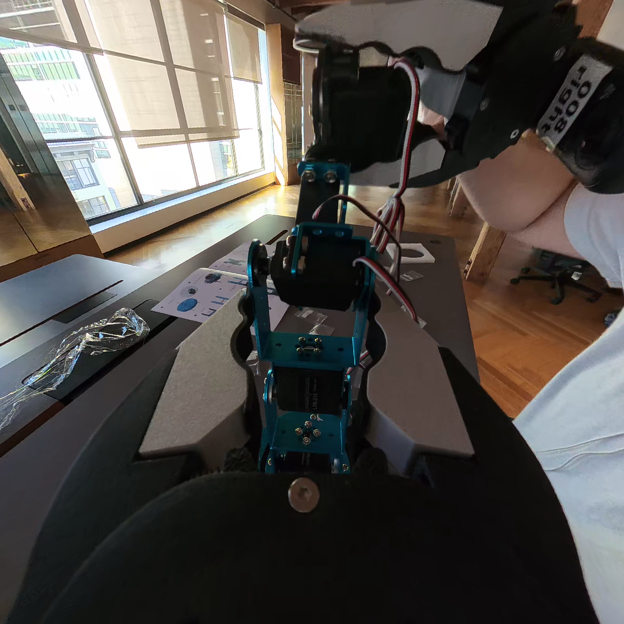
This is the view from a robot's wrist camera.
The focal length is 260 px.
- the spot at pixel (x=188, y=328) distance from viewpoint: 0.52 m
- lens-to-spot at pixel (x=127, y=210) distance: 3.51 m
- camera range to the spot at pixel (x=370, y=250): 0.12 m
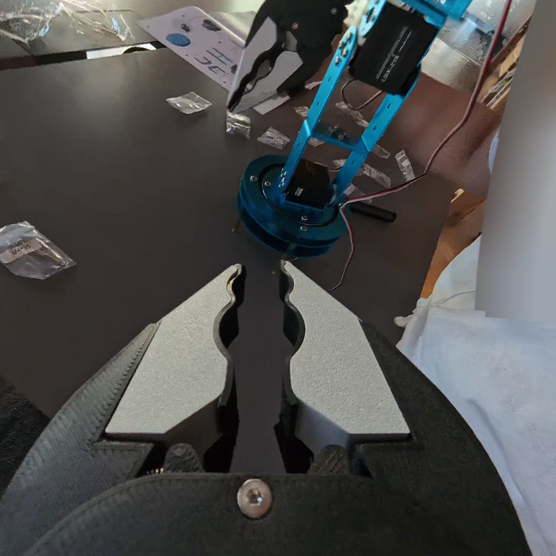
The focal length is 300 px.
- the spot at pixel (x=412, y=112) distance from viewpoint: 0.80 m
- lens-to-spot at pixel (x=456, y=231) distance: 2.88 m
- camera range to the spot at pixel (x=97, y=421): 0.06 m
